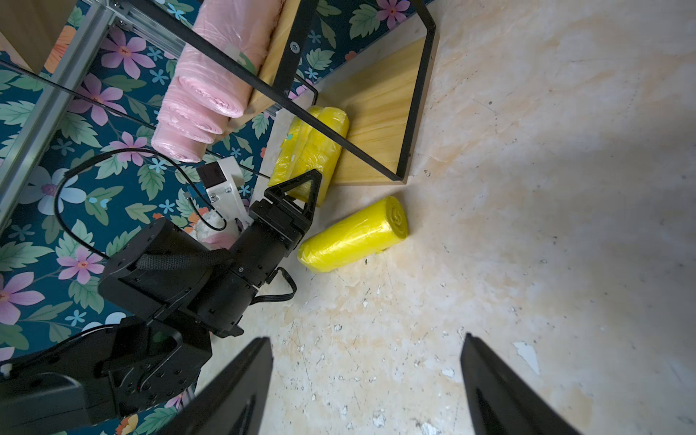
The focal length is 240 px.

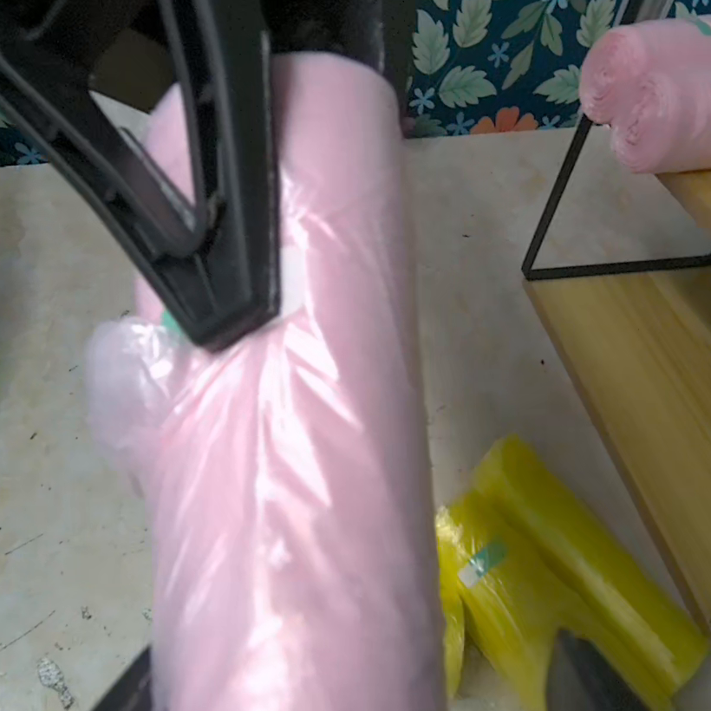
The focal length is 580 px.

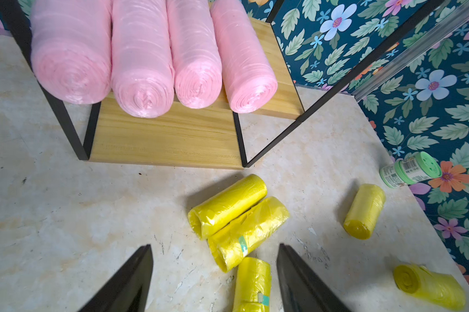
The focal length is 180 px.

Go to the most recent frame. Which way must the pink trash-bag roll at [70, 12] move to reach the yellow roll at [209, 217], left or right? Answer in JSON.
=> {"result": "right"}
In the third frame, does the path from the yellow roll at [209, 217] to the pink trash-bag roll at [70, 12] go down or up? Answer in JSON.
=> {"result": "up"}
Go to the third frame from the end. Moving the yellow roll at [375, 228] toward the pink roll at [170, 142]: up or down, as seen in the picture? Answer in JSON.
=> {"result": "up"}
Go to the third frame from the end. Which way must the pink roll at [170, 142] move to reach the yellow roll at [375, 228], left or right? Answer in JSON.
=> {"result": "right"}
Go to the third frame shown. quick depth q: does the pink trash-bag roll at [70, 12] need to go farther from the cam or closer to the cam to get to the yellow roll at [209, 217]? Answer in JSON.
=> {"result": "farther"}
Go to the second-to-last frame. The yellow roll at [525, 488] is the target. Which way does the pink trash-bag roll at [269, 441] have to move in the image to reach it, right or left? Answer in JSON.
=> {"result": "right"}
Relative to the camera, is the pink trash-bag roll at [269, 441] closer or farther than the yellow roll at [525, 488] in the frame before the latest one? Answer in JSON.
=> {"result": "closer"}
